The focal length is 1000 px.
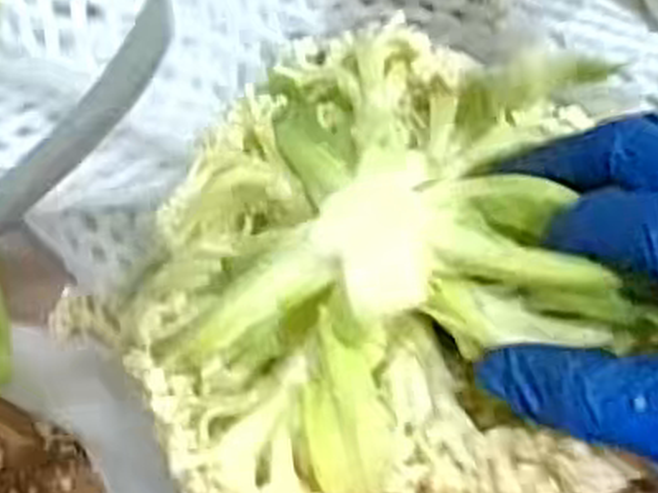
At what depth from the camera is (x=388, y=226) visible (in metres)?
0.288

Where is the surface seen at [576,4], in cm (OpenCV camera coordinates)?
(8.4, -8.3, 34.9)

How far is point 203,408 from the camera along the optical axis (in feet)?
0.995

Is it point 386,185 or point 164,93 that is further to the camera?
point 164,93

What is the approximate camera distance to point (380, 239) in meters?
0.287

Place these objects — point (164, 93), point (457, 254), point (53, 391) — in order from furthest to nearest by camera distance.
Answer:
point (53, 391) → point (164, 93) → point (457, 254)

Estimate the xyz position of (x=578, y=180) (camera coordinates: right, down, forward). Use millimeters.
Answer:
(71, -19, 296)

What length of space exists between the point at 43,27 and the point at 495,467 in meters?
0.196

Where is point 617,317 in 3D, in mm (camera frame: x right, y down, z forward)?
(76, 19, 276)

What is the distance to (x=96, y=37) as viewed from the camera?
0.322m

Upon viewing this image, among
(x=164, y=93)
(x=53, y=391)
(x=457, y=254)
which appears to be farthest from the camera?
(x=53, y=391)

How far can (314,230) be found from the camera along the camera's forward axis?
29.2 centimetres

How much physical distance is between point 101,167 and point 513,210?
0.500 feet

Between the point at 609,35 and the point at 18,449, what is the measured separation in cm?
28.7

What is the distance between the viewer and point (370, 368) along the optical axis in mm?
288

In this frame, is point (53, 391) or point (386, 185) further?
point (53, 391)

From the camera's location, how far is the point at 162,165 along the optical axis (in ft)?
1.205

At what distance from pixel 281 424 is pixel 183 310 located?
0.202ft

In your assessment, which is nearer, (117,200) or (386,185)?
(386,185)

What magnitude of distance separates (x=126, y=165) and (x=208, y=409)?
0.107 metres

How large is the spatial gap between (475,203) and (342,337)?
5.8 centimetres

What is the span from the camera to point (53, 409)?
1.253 ft

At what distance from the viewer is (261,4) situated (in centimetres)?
35.2
